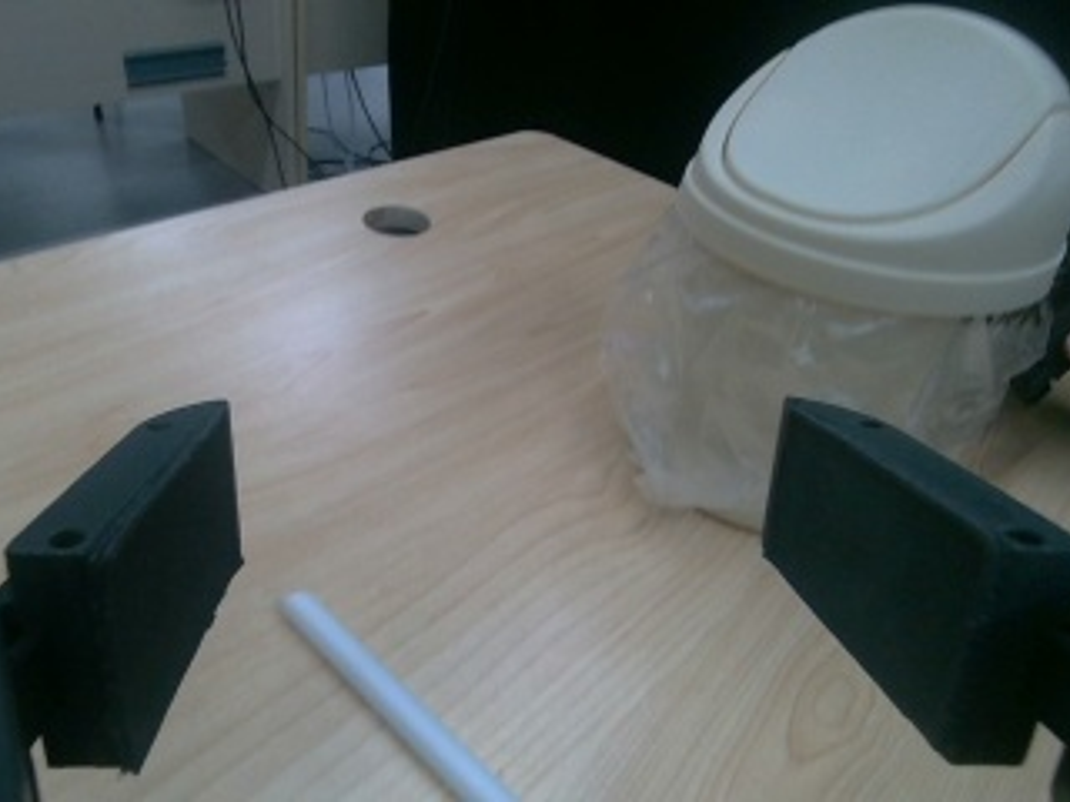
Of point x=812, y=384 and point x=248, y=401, point x=812, y=384 is higher.
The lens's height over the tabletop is 24cm.
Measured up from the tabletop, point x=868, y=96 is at 17cm.
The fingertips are 16cm off the tabletop.
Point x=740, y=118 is 16cm above the tabletop.
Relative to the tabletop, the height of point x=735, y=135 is 15cm.
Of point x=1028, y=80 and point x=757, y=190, point x=757, y=190 is lower.
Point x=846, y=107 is 17cm above the tabletop.
